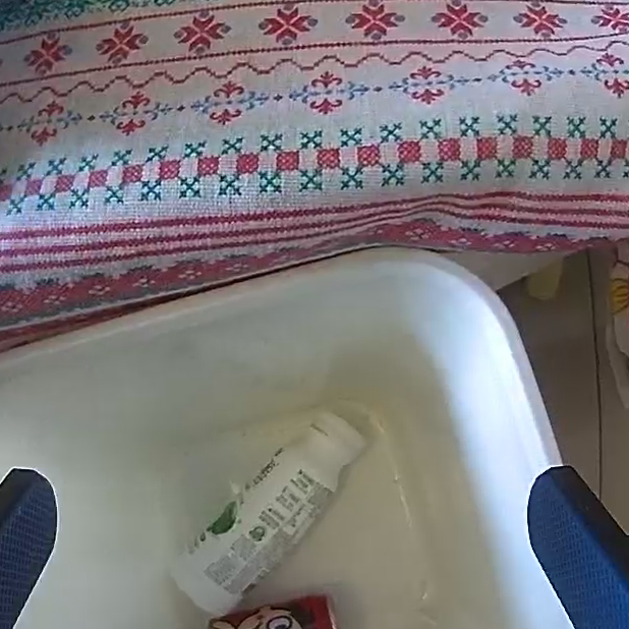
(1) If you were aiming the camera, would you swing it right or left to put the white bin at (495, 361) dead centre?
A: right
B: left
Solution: A
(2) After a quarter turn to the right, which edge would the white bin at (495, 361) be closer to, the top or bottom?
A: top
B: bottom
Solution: B
